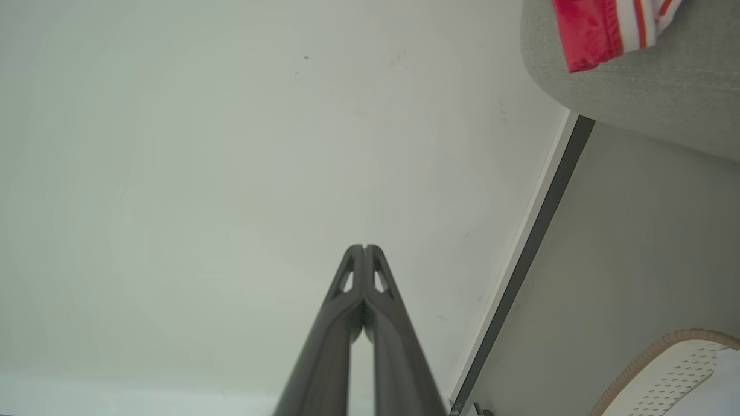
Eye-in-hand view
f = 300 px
Which is closer to the camera if you compare the spot at pixel [415, 40] and the spot at pixel [144, 218]?
1: the spot at pixel [144, 218]
2: the spot at pixel [415, 40]
2
Which sits closer to the camera, the spot at pixel [663, 288] or the spot at pixel [622, 201], in this frame?
1: the spot at pixel [622, 201]
2: the spot at pixel [663, 288]
2
Nearer to camera: the spot at pixel [259, 412], or the spot at pixel [312, 270]?
1: the spot at pixel [312, 270]
2: the spot at pixel [259, 412]
1
The spot at pixel [570, 230] is how far from the camera?
1: 65.5 cm
2: 46.0 cm
1
Could you tell me how far apart the spot at pixel [622, 201] and the spot at pixel [415, 40] really are?
1: 48.0 cm
2: 26.8 cm
1
Calculate the distance from the spot at pixel [144, 218] to the spot at pixel [570, 230].
1: 95.3 cm
2: 52.5 cm
3: 173.3 cm
4: 314.8 cm
1
The spot at pixel [259, 412] to the spot at pixel [312, 270], how far?
1: 135.9 cm
2: 276.3 cm
3: 66.9 cm
3
